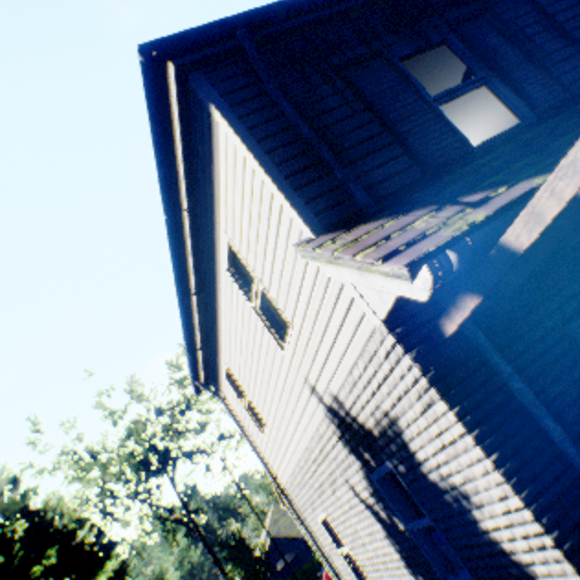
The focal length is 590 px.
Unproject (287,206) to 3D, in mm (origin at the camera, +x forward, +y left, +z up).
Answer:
(5556, 5, 795)

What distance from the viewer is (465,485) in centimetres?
522

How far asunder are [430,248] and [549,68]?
14.1 feet

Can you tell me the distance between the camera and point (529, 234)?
339 cm

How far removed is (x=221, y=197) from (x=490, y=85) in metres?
3.46

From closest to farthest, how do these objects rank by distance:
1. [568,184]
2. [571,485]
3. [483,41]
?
[568,184], [571,485], [483,41]

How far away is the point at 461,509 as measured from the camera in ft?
18.2

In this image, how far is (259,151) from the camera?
5.73 meters

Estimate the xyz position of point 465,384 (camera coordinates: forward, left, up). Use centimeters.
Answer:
(488, -150, -80)

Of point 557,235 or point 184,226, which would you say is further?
point 184,226

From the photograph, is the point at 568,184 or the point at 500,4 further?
the point at 500,4

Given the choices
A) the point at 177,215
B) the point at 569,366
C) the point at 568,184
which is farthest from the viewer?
the point at 177,215

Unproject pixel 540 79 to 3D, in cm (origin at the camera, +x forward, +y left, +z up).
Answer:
(661, -299, 250)

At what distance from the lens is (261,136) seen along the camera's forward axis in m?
5.84

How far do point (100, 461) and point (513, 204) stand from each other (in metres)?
50.7

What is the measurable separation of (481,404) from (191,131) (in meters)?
4.39

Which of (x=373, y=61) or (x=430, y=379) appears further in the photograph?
(x=373, y=61)

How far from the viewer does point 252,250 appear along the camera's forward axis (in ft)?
23.5

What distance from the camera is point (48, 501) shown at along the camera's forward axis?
22028 mm

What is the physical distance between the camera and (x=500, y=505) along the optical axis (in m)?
4.83

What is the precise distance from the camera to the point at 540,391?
4905 mm

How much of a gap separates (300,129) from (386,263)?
231cm

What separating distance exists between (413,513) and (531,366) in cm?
323
